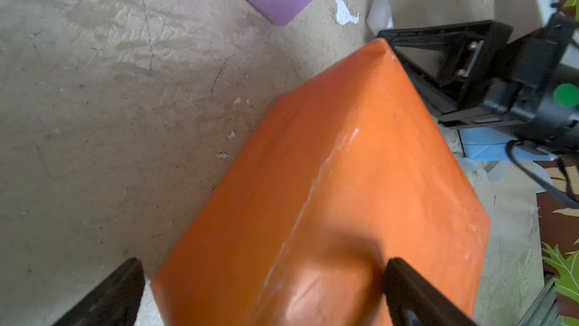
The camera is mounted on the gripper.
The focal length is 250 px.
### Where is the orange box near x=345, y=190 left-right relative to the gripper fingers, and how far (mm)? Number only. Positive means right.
27

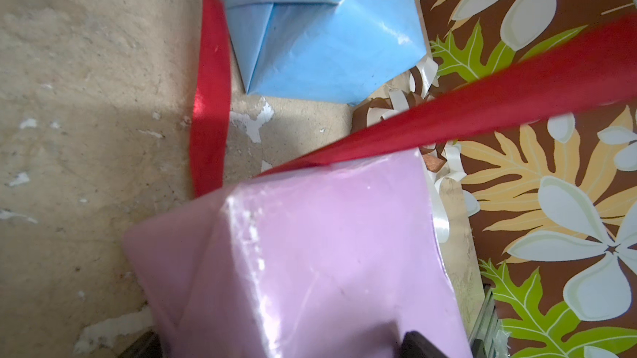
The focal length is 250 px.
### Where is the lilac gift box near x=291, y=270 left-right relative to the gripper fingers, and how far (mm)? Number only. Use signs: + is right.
2

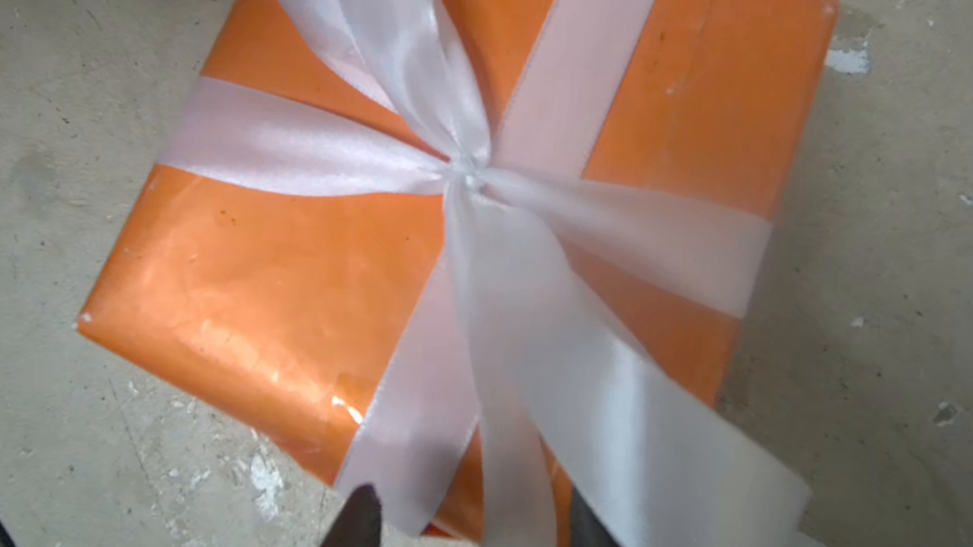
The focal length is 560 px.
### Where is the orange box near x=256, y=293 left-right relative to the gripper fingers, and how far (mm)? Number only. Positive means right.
-46

